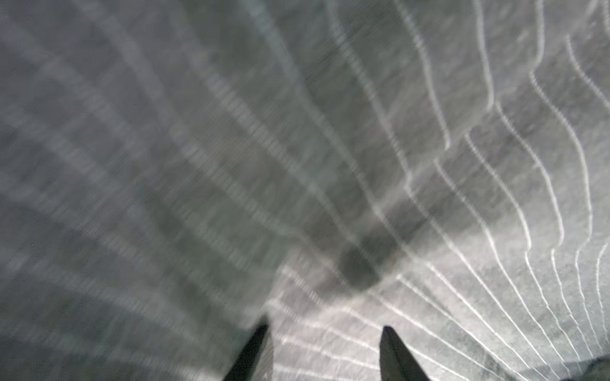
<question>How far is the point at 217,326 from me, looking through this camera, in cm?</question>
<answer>9.0 centimeters</answer>
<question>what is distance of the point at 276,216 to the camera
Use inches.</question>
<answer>3.0 inches</answer>
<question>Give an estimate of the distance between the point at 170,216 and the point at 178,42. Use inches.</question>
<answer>1.5 inches</answer>
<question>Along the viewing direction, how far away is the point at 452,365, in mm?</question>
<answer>161 millimeters</answer>
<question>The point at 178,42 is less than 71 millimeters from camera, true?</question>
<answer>Yep</answer>
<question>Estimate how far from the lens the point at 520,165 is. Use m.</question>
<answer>0.084 meters</answer>
